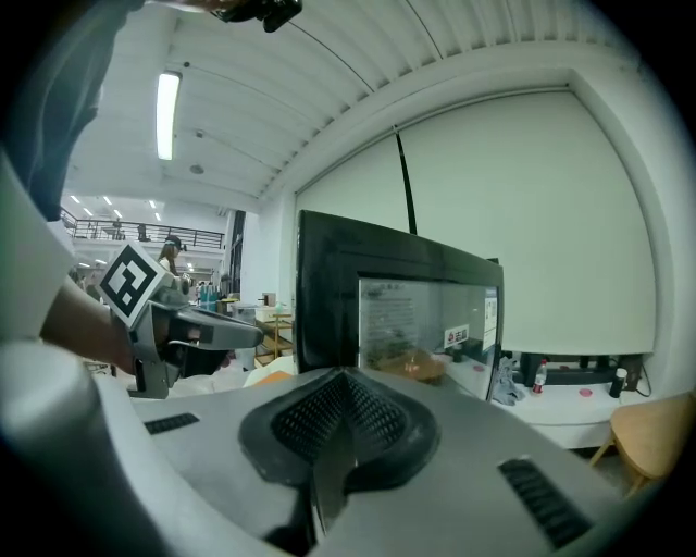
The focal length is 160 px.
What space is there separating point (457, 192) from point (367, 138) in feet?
3.670

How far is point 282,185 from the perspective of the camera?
7.038ft

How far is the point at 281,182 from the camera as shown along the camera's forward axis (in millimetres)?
2088

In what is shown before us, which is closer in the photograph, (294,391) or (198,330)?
(294,391)

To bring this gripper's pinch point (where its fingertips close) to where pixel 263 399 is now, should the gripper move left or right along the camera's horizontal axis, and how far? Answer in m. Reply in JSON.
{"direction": "left", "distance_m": 0.033}

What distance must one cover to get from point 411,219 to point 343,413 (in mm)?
1333

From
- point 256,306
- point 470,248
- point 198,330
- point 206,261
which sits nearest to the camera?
point 198,330

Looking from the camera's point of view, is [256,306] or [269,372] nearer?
[269,372]

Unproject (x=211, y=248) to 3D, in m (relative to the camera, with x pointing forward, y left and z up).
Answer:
(4.967, 5.023, 1.362)

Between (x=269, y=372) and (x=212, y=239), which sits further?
(x=212, y=239)

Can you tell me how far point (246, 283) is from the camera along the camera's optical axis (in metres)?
3.172

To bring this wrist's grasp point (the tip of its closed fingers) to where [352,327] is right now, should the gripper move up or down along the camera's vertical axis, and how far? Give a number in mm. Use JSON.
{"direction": "up", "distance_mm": 22}

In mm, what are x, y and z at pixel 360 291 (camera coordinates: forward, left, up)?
(120, -9, -4)

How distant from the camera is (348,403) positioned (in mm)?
96

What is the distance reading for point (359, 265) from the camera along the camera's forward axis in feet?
0.394

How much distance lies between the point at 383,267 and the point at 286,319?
1.855 metres

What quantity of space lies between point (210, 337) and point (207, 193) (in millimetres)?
3410

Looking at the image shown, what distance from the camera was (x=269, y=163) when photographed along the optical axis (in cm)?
193.0

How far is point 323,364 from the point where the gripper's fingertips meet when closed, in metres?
0.013

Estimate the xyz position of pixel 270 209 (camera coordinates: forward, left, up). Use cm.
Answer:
(245.0, 129.6, 126.7)

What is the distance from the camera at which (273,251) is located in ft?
7.413

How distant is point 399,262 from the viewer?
129mm

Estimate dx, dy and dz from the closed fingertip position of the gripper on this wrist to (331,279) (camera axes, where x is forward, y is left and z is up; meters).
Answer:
(0.008, 0.005, 0.058)

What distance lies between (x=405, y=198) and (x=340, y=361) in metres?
1.397

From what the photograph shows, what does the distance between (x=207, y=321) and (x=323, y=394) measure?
0.478ft

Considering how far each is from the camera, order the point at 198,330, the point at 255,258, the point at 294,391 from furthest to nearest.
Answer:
the point at 255,258, the point at 198,330, the point at 294,391

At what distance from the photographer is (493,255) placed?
811 mm
